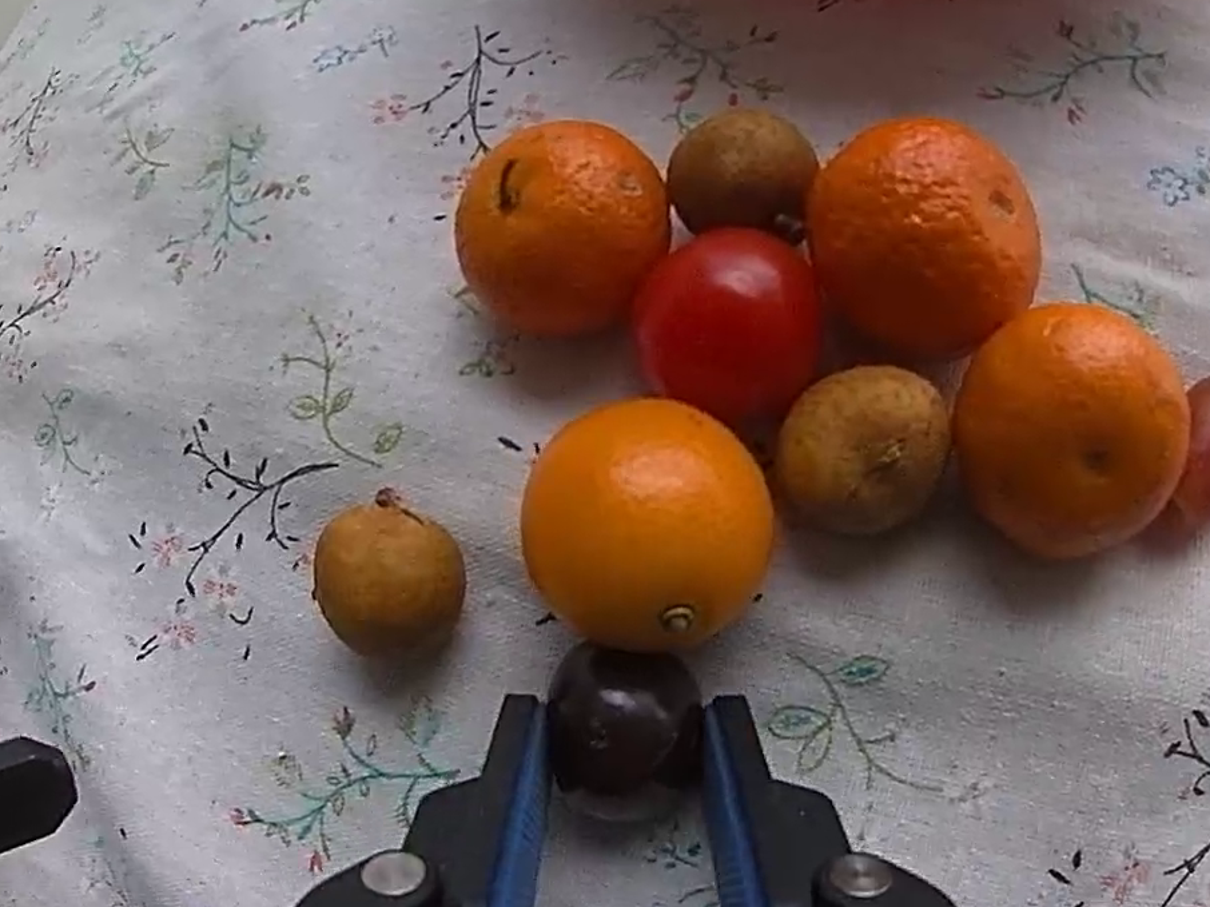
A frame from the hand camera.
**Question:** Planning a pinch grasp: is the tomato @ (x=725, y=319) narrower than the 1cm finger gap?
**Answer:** no

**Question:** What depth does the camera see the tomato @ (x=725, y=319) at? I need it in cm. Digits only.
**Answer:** 11.6

